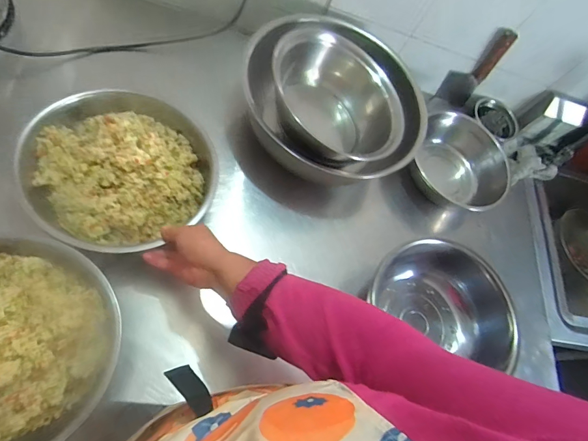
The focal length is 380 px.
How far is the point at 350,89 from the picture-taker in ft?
2.308

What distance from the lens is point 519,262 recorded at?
2.772 ft

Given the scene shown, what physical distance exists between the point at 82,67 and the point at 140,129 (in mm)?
418

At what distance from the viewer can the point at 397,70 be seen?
755 mm

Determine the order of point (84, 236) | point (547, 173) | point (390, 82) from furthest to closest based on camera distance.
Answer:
1. point (547, 173)
2. point (390, 82)
3. point (84, 236)

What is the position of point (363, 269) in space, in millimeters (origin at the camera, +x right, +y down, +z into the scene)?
(138, 99, 746)

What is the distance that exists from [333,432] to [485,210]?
72.6 centimetres

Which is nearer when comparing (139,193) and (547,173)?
(139,193)

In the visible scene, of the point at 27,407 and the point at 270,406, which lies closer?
the point at 270,406

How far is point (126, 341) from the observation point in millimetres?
590

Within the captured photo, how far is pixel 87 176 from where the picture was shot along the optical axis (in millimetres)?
576

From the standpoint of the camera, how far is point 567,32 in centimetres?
79.4

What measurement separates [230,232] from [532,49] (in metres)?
0.772

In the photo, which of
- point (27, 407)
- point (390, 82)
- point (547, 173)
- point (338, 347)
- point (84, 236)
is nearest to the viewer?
point (338, 347)

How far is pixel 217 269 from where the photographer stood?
0.479 metres

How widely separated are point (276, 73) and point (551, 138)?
32.32 inches

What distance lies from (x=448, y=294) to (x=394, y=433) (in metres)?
0.569

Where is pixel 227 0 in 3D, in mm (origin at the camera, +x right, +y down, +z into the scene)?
(-138, -458, 807)

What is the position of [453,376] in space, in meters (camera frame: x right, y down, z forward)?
(0.124, 0.121, 0.285)

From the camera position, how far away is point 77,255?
0.519 metres

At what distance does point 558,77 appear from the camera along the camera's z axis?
2.948ft

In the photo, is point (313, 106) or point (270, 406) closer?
point (270, 406)

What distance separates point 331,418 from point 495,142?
84.0 centimetres
